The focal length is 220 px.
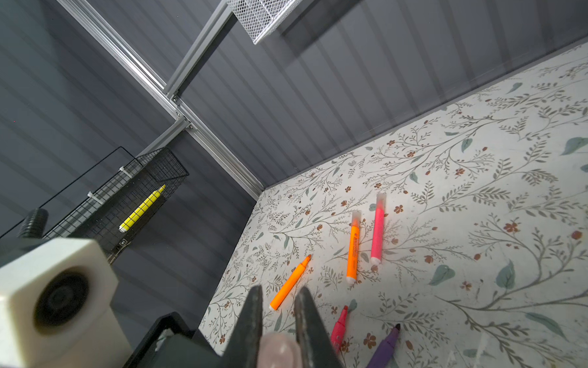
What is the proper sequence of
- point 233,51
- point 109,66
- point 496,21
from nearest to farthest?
point 496,21 < point 233,51 < point 109,66

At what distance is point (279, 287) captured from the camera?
0.468 m

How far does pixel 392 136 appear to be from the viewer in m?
0.551

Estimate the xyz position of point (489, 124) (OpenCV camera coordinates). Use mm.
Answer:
(334, -96, 396)

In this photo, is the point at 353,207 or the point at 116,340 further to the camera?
the point at 353,207

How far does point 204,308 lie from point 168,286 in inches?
4.89

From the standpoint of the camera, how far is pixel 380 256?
36.0cm

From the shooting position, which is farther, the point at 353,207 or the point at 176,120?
the point at 176,120

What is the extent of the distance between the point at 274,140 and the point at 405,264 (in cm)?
53.1

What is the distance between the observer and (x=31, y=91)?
0.474m

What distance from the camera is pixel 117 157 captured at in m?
0.570

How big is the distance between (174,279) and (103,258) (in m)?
0.602

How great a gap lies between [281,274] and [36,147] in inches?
24.03

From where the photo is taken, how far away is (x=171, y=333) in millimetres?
140

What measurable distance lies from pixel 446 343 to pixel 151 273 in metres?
0.619

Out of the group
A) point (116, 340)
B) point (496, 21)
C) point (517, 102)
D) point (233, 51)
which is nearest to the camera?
point (116, 340)

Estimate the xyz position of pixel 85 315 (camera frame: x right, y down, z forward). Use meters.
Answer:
(-0.087, 0.052, 0.089)

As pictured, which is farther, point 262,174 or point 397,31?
point 262,174

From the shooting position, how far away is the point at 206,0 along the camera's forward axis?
51.1cm

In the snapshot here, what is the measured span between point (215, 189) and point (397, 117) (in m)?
0.611

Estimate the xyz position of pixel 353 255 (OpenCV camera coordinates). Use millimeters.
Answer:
(99, 113, 386)

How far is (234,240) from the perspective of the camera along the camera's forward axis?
30.44 inches

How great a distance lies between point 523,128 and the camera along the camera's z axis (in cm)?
35.4
